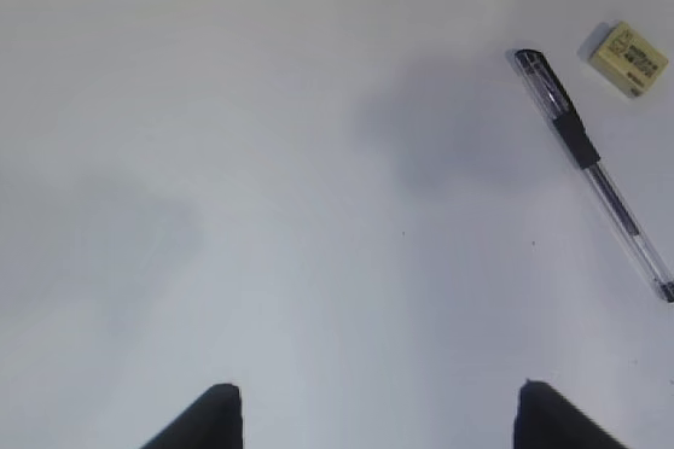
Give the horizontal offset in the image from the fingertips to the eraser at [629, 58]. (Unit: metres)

About 0.127 m right, I think.

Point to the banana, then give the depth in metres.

I don't see the banana anywhere in the frame.

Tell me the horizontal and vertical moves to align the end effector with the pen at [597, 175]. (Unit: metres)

Needs 0.115 m right and 0.008 m up to point at the pen at [597, 175].

